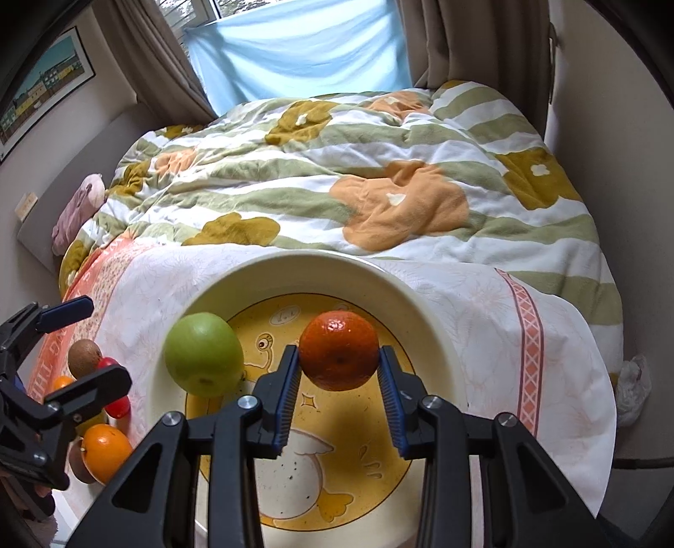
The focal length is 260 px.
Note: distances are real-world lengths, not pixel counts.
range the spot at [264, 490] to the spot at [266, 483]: 0.006 meters
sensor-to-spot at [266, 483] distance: 0.120 meters
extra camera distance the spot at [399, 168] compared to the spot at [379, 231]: 0.076 meters
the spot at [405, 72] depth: 0.855 meters
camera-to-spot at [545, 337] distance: 0.127 meters
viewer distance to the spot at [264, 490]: 0.117 meters
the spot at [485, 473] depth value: 0.057 meters
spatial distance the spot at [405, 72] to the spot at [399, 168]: 0.826 meters
